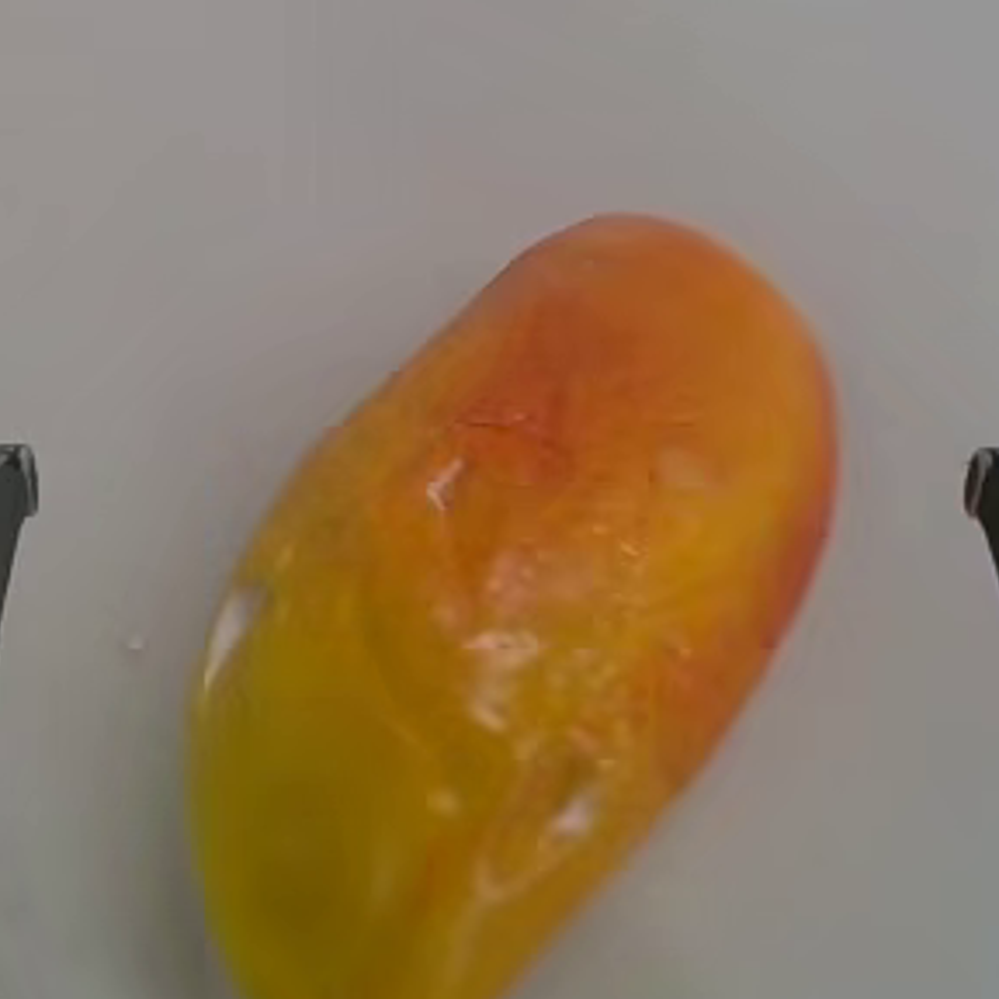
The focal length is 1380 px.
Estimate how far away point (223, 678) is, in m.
0.153
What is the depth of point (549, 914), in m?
0.138
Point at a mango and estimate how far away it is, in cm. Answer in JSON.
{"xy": [515, 598], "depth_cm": 14.1}
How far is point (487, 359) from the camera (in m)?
0.166
